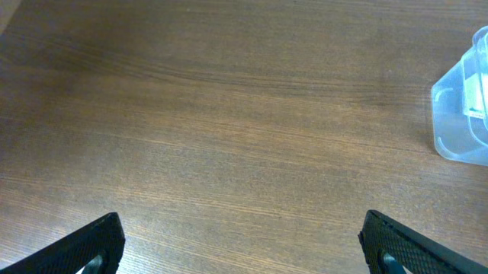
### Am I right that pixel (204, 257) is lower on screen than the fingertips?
Yes

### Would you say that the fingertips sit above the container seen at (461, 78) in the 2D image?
No

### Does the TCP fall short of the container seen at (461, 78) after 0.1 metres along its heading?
Yes

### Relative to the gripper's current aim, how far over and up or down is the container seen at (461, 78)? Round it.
Right 0.25 metres; up 0.01 metres

